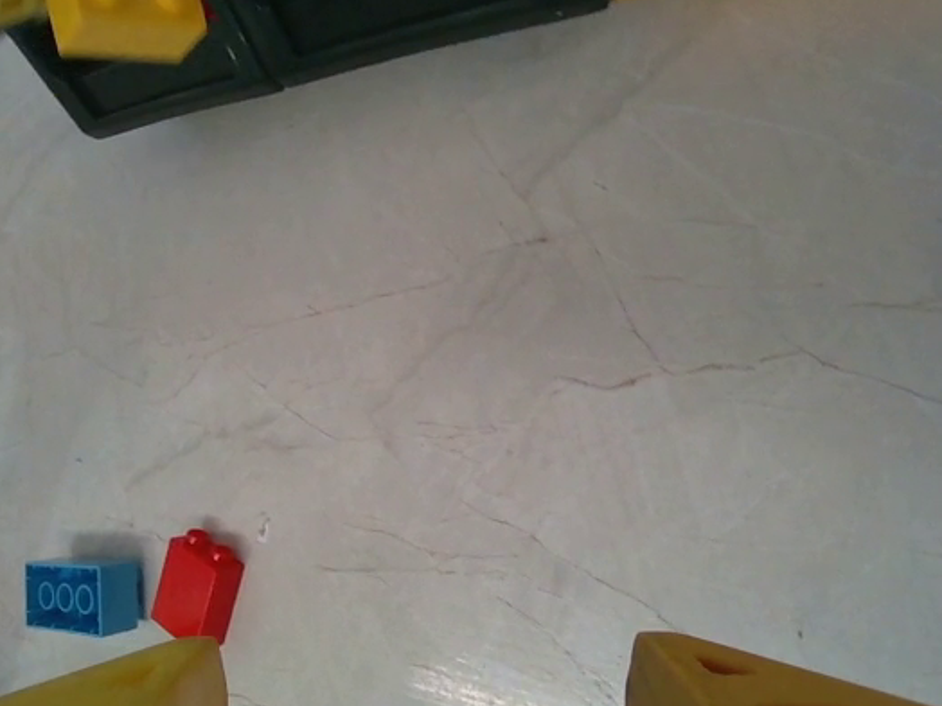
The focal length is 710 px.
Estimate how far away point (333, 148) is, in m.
0.276
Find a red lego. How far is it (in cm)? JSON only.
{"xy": [196, 588], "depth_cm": 28.9}
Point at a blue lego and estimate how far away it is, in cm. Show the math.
Location: (81, 597)
Opposite edges: (85, 563), (85, 633)
Span in the image = 633 - 563 = 70 px
Real span ≈ 3.2 cm
Distance from the camera = focal length · real span / span in the image = 710 · 3.2 / 70 = 32.5 cm
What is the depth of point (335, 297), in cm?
27.3
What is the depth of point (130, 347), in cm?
34.4
